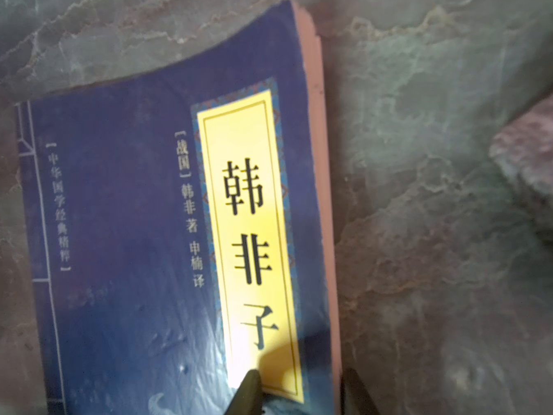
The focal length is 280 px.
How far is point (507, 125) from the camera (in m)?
0.08
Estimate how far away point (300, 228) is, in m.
0.09
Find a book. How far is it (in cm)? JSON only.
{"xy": [175, 178], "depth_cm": 10.1}
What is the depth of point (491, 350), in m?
0.09
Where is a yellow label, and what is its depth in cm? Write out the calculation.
Position in the image: (236, 127)
Edges: (233, 101), (267, 391)
Apparent size = sqrt((267 - 233)^2 + (391 - 101)^2) = 292 px
True size: about 9.3 cm
Depth = focal length * true size / apparent size = 280 * 9.3 / 292 = 8.9 cm
